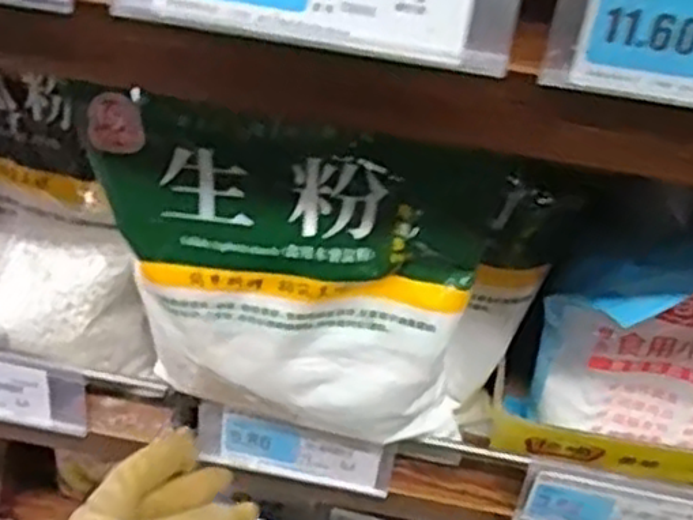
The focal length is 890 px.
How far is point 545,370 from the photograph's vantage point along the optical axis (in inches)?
17.06

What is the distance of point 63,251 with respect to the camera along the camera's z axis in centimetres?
42.0

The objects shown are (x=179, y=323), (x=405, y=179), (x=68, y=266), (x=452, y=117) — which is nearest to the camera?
(x=452, y=117)

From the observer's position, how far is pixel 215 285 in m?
0.350

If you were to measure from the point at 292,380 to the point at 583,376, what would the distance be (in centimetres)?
14.0

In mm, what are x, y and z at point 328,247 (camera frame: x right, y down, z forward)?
(-7, -5, 334)

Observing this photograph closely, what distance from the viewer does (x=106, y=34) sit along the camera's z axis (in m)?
0.251

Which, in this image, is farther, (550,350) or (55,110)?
(550,350)

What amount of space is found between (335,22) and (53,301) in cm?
25.4

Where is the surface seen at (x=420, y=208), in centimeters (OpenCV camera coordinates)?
(2.7, -1.9, 33.1)

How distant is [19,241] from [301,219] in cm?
17.1

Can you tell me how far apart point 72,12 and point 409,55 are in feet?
0.311

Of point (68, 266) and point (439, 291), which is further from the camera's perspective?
point (68, 266)

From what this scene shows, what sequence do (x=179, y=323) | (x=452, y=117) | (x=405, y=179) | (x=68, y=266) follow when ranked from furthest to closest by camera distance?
(x=68, y=266)
(x=179, y=323)
(x=405, y=179)
(x=452, y=117)

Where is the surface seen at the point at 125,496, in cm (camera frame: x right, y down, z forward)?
(-10.1, 10.8, 40.9)

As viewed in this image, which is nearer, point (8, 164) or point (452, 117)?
point (452, 117)

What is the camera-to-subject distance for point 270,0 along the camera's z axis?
0.227m

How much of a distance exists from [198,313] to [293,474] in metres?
0.134

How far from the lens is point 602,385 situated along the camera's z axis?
0.422 m

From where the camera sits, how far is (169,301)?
361mm

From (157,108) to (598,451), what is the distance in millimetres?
276

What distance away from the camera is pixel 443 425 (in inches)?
17.14

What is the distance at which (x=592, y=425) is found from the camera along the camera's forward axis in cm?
43.3
